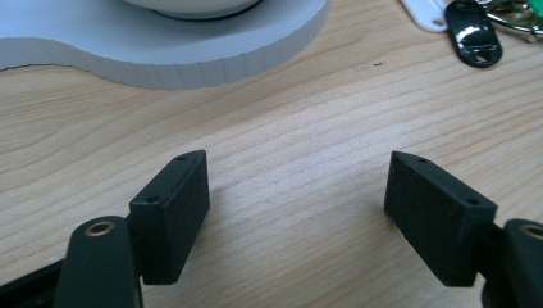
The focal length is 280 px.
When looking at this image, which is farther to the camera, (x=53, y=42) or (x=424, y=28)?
(x=424, y=28)

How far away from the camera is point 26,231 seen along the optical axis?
0.326 feet

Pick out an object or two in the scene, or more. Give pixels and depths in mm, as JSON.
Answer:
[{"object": "black tag", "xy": [473, 40], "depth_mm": 148}]

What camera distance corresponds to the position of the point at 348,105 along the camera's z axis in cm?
13.0

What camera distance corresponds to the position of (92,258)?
0.173 ft

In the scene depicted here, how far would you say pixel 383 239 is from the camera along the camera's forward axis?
0.10 m

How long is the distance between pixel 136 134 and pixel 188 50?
0.04 meters

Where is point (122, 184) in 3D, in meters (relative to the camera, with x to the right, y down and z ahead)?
(-0.059, 0.012, 0.109)

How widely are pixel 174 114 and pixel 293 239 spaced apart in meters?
0.07

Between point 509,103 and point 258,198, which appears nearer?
point 258,198

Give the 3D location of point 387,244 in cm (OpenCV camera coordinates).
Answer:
(4.2, 3.2, 10.0)

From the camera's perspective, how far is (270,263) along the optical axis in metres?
0.10

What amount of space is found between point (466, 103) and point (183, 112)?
134 millimetres

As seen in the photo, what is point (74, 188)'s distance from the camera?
108mm

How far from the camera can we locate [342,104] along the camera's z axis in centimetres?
13.0

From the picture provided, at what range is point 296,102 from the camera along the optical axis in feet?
0.43

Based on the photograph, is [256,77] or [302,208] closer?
[302,208]

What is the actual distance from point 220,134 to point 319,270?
0.07 metres
